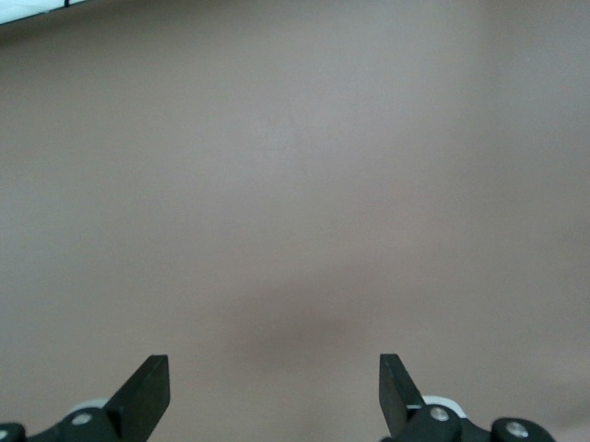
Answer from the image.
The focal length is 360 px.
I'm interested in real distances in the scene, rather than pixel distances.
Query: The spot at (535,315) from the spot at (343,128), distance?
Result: 47.6 cm.
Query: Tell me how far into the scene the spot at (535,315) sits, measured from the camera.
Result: 63.2 cm.
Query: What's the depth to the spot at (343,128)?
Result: 60.2 cm.
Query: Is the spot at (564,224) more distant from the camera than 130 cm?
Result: No.
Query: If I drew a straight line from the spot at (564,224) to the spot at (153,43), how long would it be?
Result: 76.7 cm.
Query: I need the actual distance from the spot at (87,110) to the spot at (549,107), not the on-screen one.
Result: 78.3 cm.
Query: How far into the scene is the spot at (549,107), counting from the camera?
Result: 60.1 cm.
